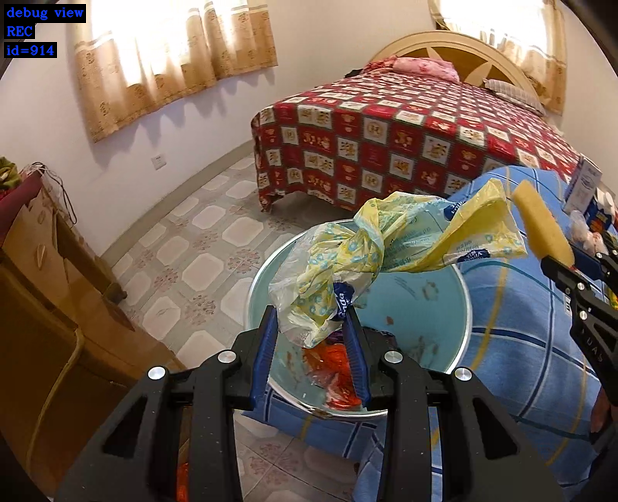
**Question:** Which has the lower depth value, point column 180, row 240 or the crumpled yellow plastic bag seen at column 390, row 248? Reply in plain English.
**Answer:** The crumpled yellow plastic bag seen at column 390, row 248.

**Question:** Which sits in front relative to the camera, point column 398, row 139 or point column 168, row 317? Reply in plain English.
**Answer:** Pretty sure it's point column 398, row 139.

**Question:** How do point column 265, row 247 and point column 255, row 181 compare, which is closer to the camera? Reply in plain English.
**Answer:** Point column 265, row 247 is nearer the lens.

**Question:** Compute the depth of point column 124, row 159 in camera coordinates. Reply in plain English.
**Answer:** That's 99.8 cm.

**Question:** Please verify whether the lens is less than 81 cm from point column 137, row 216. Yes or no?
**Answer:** no

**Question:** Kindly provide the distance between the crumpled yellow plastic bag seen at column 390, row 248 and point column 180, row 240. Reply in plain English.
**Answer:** It comes to 134.8 cm.

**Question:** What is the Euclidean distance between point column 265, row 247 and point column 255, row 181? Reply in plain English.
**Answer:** They're about 62.4 cm apart.

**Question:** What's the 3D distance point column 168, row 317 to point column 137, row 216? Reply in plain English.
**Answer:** Straight line: 79.2 cm.

